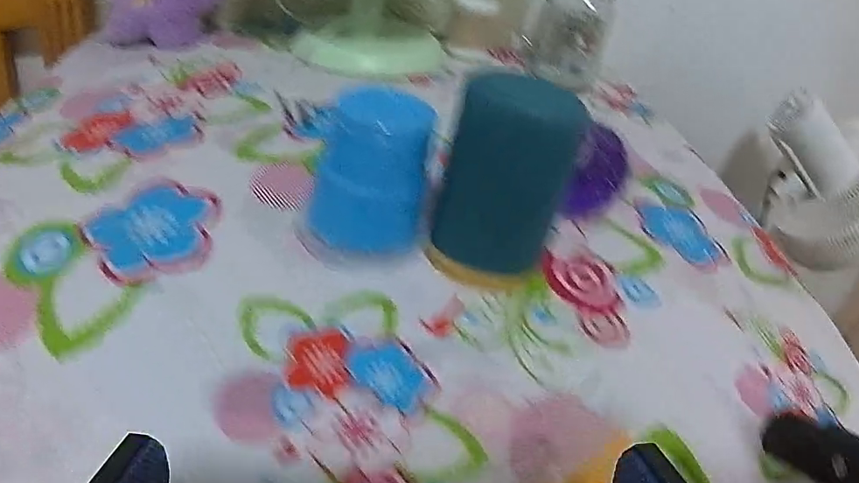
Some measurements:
Operator: Suppose the blue cup near (373, 178) is to be moved into the white floor fan's column of the photo. Is the needed shift toward the left?
[A] no
[B] yes
Robot: [A]
Operator: If a second camera were placed far out along the first camera's view direction, facing back at it, which object would it see as closer, the white floor fan or the dark teal cup near (504, 191)?
[A] the white floor fan
[B] the dark teal cup
Robot: [A]
Operator: Suppose a half-photo thumbnail must include the white floor fan. Which half, left or right, should it show?
[A] left
[B] right
Robot: [B]
Operator: With depth measured from the camera, does `depth(the blue cup near (373, 178)) > depth(the white floor fan)` hold?
[A] no
[B] yes
Robot: [A]
Operator: If the dark teal cup near (504, 191) were mistakenly moved to exactly where the blue cup near (373, 178) is, would it shift to the left or right?
[A] right
[B] left
Robot: [B]
